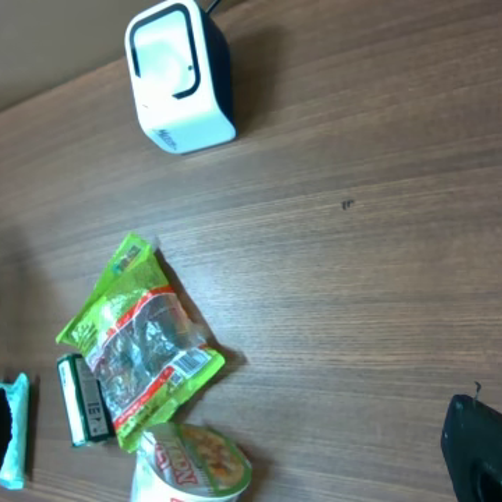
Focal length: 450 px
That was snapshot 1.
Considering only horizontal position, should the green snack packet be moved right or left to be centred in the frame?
Right
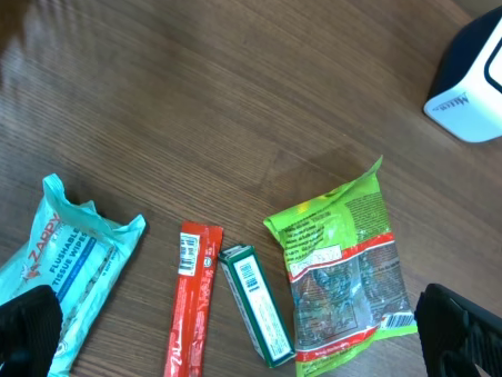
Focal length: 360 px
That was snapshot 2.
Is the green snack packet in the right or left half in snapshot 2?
Right
